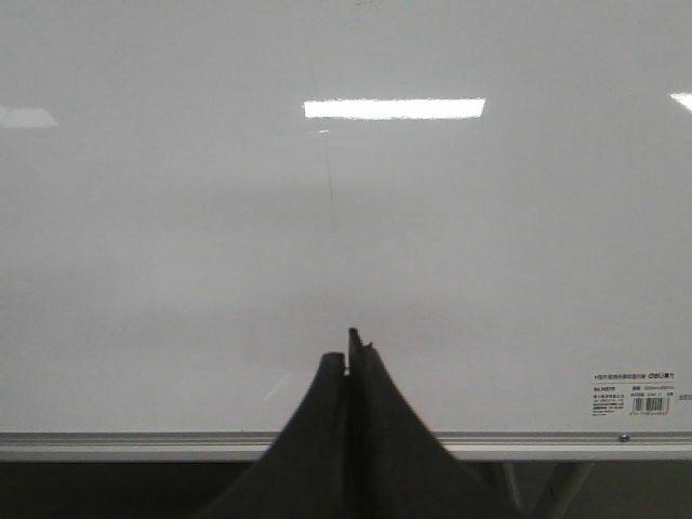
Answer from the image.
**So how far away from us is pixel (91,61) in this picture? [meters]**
It's 0.289 m away.

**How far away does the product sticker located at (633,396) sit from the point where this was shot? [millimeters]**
315 mm, roughly.

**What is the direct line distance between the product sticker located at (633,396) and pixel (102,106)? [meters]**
0.344 m or so.

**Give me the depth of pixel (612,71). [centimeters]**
I'd say 28.1 cm.

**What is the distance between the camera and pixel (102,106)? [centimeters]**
I'd say 29.3 cm.

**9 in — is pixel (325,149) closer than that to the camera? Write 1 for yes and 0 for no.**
0

